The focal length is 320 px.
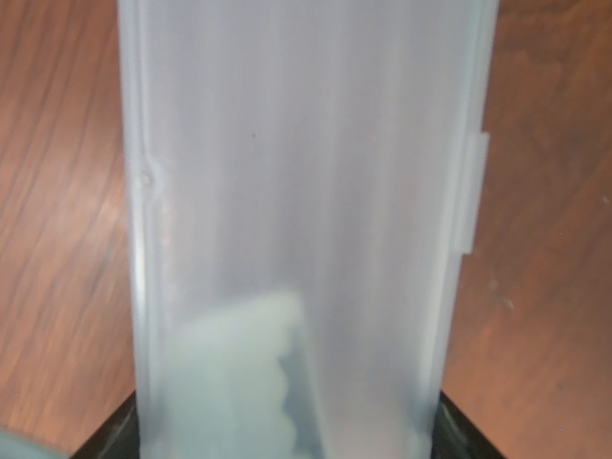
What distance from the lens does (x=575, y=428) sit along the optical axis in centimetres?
13.9

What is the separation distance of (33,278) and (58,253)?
0.01 m

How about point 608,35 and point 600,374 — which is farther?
point 600,374

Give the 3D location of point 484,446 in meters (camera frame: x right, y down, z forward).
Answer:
(0.038, 0.043, 0.071)

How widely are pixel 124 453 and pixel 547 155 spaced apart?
144 mm

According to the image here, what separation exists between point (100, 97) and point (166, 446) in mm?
84

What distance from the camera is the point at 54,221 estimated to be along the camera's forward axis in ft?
0.28

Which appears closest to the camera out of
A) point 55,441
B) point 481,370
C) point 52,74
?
point 52,74

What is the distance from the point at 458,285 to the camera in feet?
0.36

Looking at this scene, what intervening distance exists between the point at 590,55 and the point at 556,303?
7.7 centimetres

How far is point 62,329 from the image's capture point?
9.1 centimetres

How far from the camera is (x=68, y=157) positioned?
8.1cm

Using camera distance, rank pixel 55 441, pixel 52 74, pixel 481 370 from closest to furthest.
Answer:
pixel 52 74 → pixel 55 441 → pixel 481 370

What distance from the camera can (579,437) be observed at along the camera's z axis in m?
0.14

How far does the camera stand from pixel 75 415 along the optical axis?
0.10 m

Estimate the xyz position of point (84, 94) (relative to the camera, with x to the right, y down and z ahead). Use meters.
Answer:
(-0.058, -0.033, 0.078)

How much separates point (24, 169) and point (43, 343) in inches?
1.92

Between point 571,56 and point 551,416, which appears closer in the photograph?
point 571,56

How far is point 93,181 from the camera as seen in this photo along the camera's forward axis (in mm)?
83

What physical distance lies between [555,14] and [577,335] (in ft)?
0.34

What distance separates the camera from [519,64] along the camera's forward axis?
97 millimetres

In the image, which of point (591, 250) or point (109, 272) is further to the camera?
point (591, 250)

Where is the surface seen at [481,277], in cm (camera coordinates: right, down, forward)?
(6.0, 1.5, 11.2)
